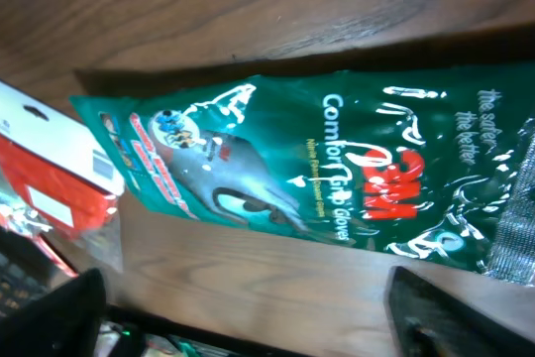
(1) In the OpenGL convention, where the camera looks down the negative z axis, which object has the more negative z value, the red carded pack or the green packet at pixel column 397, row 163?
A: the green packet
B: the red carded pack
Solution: B
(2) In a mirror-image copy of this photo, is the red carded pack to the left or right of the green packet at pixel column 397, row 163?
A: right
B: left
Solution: A
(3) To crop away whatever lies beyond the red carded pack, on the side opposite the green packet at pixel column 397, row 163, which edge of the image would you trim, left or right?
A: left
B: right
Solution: A
